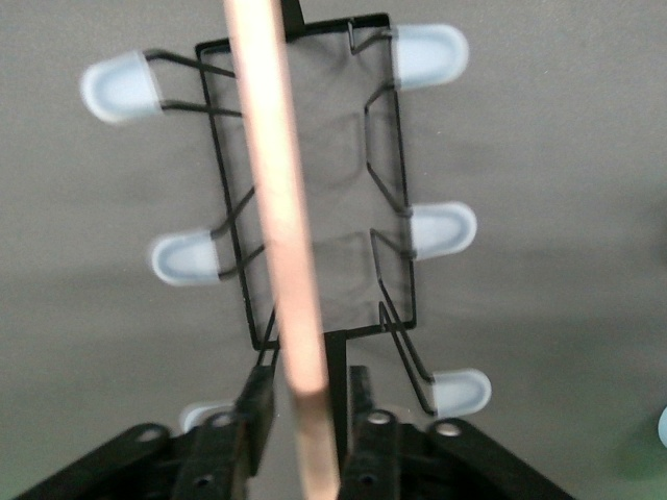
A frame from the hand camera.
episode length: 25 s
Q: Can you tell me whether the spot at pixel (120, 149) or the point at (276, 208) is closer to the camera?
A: The point at (276, 208).
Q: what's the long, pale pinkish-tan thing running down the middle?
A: It looks like a wooden stick or rod, out of focus.
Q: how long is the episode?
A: 25 s
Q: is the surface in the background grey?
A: Yes, it's grey.
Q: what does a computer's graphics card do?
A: It renders images for the display and handles highly parallel computations.
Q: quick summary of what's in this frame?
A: A black wire rack with pale rubbery-looking tips on its prongs sits on a grey surface, with a blurry light wooden-looking stick and black gripper fingers in front of it.
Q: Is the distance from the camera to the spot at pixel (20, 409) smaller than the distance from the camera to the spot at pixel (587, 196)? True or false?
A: False.
